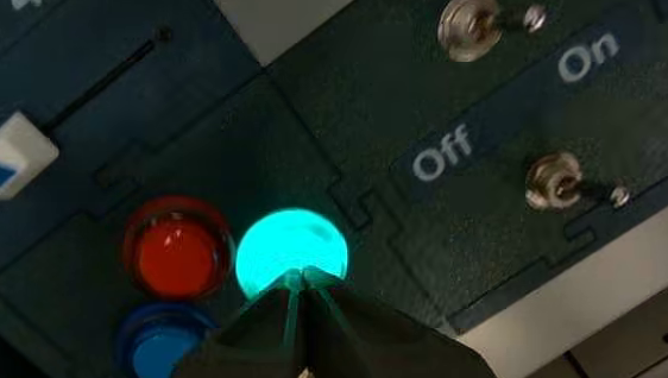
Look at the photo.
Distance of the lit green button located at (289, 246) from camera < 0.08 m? No.
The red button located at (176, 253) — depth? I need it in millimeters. 138 mm.
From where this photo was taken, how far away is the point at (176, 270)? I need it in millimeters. 140 mm.
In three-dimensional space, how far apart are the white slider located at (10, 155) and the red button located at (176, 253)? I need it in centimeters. 4.9 cm.
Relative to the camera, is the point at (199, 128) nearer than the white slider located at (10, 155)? No.
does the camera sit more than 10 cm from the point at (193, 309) Yes.
